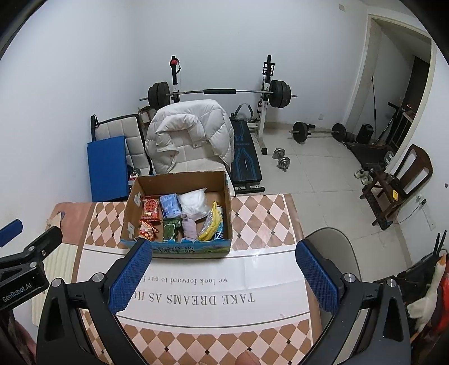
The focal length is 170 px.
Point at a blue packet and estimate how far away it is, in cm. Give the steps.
Pixel: (169, 202)
Endpoints: (161, 208), (179, 204)
Span in the image = sqrt((179 - 161)^2 + (208 - 204)^2) = 18 px
Actual span ≈ 6.8 cm
Distance from the camera = focal length * actual span / span in the image = 170 * 6.8 / 18 = 64.2 cm
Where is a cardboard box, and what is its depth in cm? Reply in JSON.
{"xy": [180, 183], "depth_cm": 63.1}
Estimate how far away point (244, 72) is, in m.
1.700
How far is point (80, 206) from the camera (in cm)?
63.6
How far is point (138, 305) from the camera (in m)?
0.413
